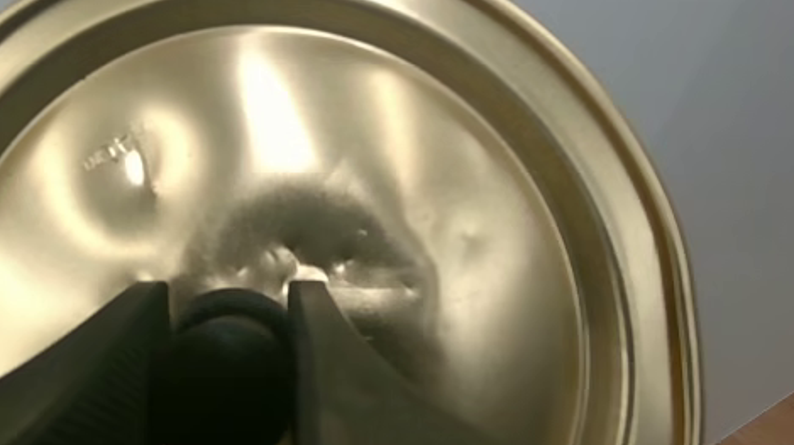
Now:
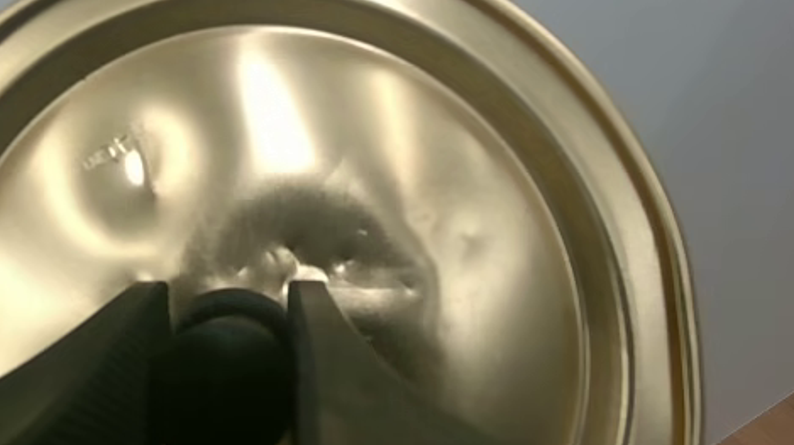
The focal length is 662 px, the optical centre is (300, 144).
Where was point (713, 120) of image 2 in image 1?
[712, 121]
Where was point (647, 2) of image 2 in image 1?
[646, 3]
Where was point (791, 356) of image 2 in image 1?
[790, 356]
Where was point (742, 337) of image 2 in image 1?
[741, 337]
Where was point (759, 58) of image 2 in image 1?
[758, 58]
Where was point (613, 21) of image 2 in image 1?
[612, 21]
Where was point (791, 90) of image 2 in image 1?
[790, 90]
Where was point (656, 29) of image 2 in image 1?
[655, 30]
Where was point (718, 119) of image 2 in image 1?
[717, 119]
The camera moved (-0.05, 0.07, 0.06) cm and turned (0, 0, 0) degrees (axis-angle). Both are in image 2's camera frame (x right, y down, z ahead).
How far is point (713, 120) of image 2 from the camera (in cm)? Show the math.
Same point in image 1: (712, 121)
Lens distortion: small
Without the rotation = (712, 121) rotated by (0, 0, 0) degrees = (712, 121)
Shift in x = 712 - 713 = -1 px, too small to triangulate
Depth by eye ≈ 44.5 cm
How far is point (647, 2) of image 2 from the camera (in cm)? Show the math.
Same point in image 1: (646, 3)
Lens distortion: small
Without the rotation = (646, 3) rotated by (0, 0, 0) degrees = (646, 3)
Shift in x = 646 - 647 = -1 px, too small to triangulate
Depth by eye ≈ 39.5 cm
